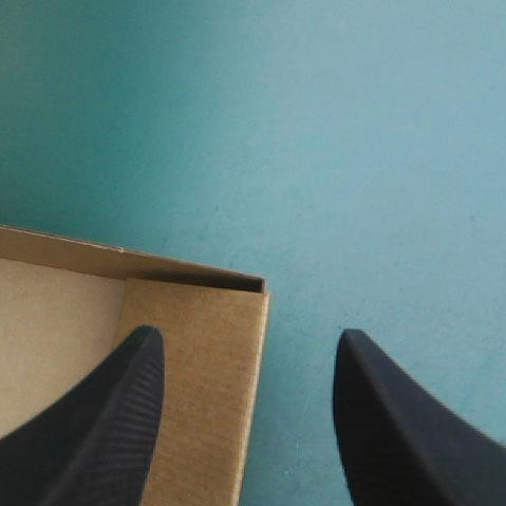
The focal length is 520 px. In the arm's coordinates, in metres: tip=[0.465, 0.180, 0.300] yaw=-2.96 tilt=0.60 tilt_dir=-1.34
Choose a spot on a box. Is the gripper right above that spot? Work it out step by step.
Box: pixel (16, 311)
Spot straight below the gripper: (252, 360)
Offset right in the picture ≈ -0.148 m
Offset up in the picture ≈ 0.026 m
Picture right, in the arm's axes = (cos(yaw), sin(yaw)) = (cos(-2.96), sin(-2.96)) = (-0.984, -0.181)
Picture up, in the arm's axes = (-sin(yaw), cos(yaw)) = (0.181, -0.984)
Move = offset right * picture right + offset up * picture up = -0.148 * (-0.984, -0.181) + 0.026 * (0.181, -0.984) = (0.150, 0.001) m
Goal = tip + move = (0.465, 0.180) + (0.150, 0.001) = (0.615, 0.181) m
Length of the move = sqrt(0.150^2 + 0.001^2) = 0.150 m
Lined up (within 0.02 m)? 0.150 >= 0.02, so no
